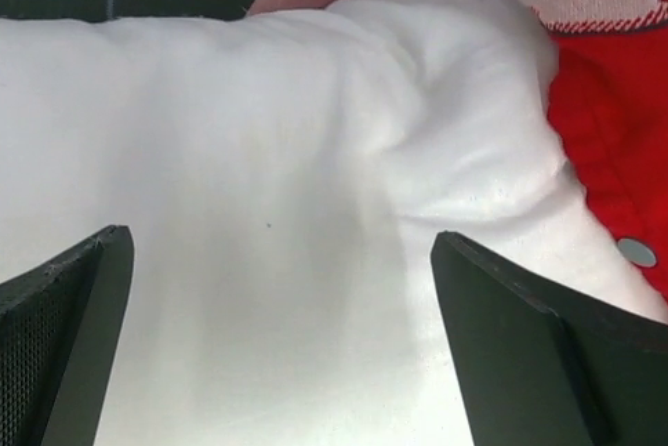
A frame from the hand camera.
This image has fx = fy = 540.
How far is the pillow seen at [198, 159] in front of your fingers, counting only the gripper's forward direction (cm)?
about 3.7 cm
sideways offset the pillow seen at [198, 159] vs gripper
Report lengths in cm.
2.8 cm to the left
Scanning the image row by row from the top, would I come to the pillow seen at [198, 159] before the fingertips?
yes
